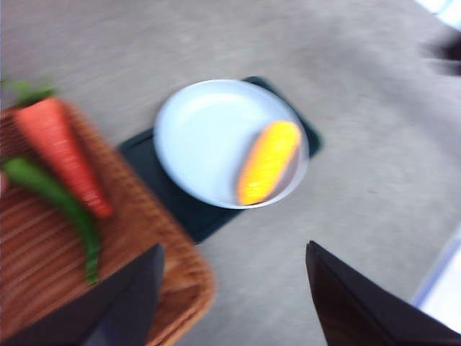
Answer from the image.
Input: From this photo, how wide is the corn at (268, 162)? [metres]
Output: approximately 0.058 m
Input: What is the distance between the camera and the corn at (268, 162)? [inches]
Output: approximately 16.6 in
